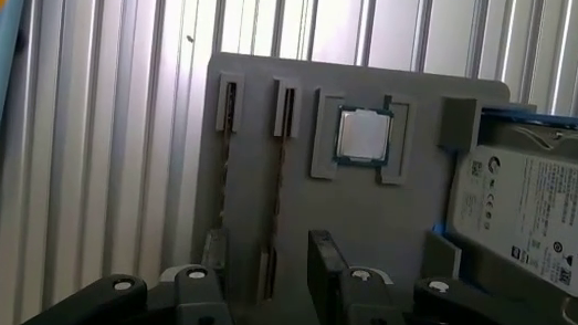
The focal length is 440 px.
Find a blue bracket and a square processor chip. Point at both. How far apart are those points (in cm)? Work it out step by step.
Blue bracket: pixel (443, 253), depth ≈ 27.8 cm
Square processor chip: pixel (364, 136), depth ≈ 28.2 cm
Difference across the image ≈ 9.1 cm
Depth difference = 28.2 − 27.8 = 0.4 cm
Distance = √(difference across the image² + depth difference²) = √(9.1² + 0.4²) = 9.1 cm
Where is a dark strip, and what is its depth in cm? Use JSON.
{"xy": [224, 186], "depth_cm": 29.2}
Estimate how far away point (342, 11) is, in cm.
29.3
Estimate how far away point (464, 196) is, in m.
0.28
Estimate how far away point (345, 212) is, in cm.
29.6
